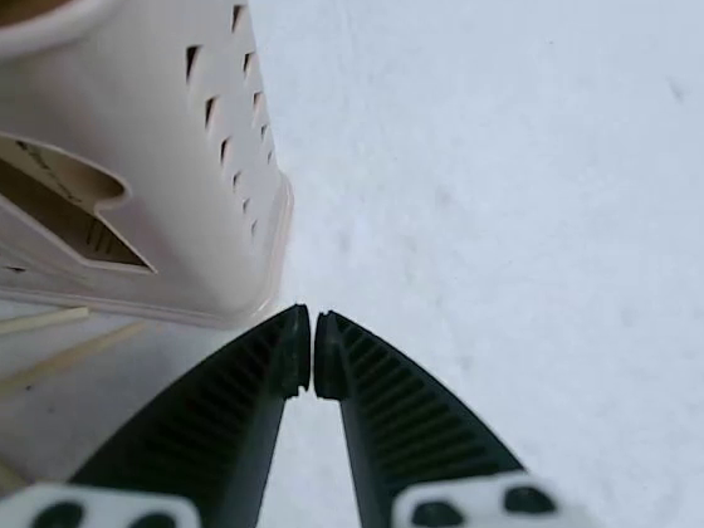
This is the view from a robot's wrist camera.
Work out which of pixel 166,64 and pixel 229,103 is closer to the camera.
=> Pixel 166,64
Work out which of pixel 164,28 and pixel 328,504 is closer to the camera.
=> Pixel 164,28
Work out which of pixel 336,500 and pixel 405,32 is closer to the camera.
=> Pixel 336,500
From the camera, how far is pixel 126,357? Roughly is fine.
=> 8 inches
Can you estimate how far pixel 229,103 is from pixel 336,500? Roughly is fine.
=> 5 inches
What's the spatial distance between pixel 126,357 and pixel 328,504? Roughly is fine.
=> 4 inches
